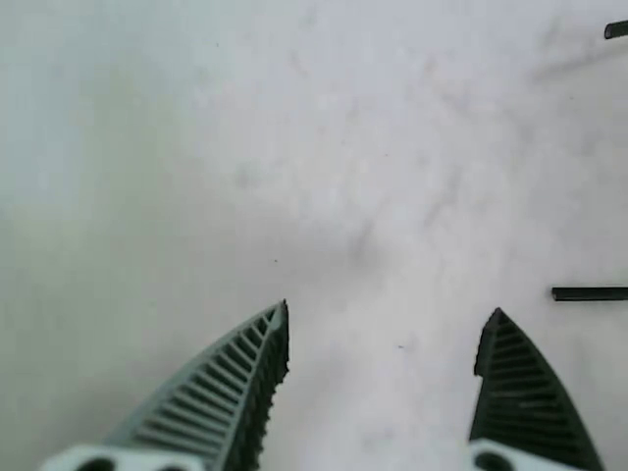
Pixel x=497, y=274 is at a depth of 151 mm.
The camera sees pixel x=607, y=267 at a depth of 149 mm.
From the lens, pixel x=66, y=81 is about 166 mm away.
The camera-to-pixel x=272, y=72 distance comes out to 162 mm.
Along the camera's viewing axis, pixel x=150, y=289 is 157 mm out.
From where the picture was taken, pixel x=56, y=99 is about 166 mm away.
